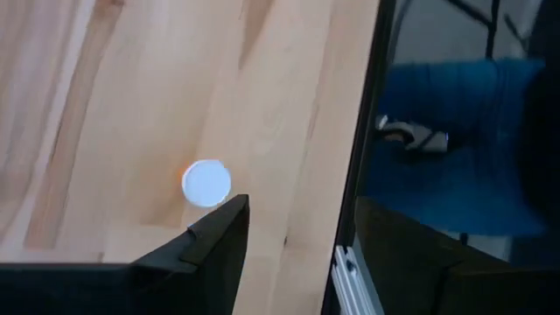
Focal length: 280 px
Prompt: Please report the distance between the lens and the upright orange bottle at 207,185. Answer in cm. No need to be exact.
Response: approximately 16cm

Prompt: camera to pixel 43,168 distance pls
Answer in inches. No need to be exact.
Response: approximately 7in

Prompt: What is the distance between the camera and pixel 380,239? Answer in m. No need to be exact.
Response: approximately 0.09m

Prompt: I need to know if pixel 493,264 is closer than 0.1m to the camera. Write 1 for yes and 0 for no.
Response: 1

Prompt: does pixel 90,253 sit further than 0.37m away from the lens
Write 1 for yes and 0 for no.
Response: 0

